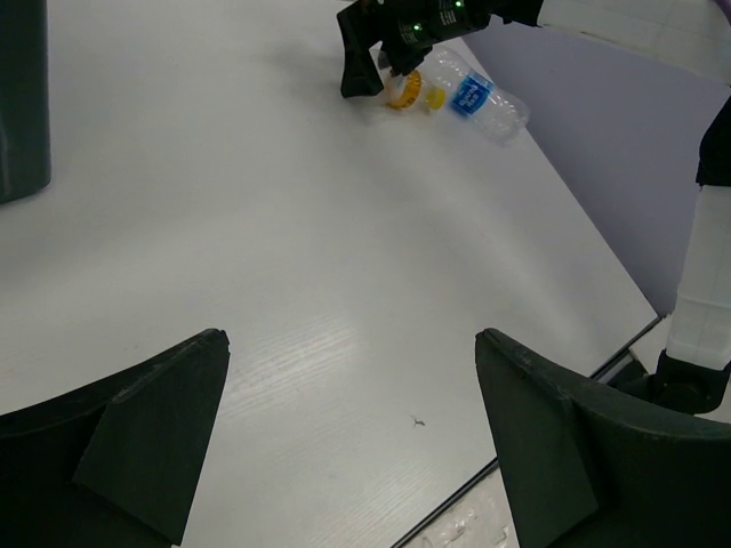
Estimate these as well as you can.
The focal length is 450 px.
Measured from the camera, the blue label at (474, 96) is 0.705 m away.
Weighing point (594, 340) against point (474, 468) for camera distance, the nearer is point (474, 468).
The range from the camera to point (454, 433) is 0.455 m.
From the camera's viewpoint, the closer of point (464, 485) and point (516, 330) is point (464, 485).
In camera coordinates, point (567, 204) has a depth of 0.761 m.
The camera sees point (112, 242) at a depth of 0.379 m.
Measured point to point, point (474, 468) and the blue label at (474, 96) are 0.549 m apart.
